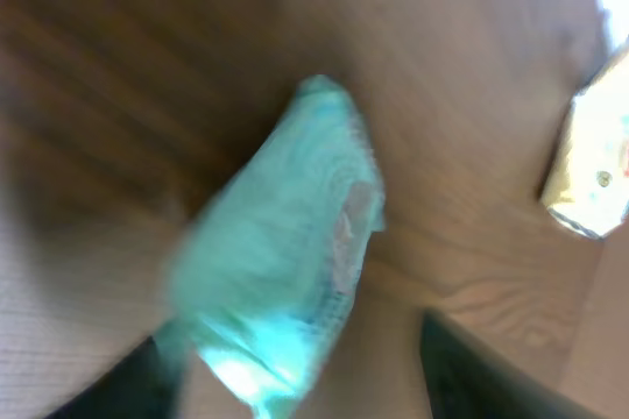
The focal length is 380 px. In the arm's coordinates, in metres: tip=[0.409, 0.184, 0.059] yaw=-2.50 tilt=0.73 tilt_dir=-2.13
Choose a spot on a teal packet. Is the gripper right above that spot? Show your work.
Teal packet: at (268, 260)
Going straight down, the gripper lands at: (241, 312)
Error right in the image ≈ 0.011 m
Error up in the image ≈ 0.013 m
Image right, in the arm's axes = (cos(yaw), sin(yaw)) = (cos(-2.50), sin(-2.50)) = (-0.801, -0.598)
Image up, in the arm's axes = (-sin(yaw), cos(yaw)) = (0.598, -0.801)
Move = error right * image right + error up * image up = 0.011 * (-0.801, -0.598) + 0.013 * (0.598, -0.801) = (-0.001, -0.017) m
Target = tip + move = (0.409, 0.184) + (-0.001, -0.017) = (0.408, 0.167) m
Length of the move = sqrt((-0.001)^2 + (-0.017)^2) = 0.017 m
Lined up (within 0.02 m)? 0.017 < 0.02, so yes
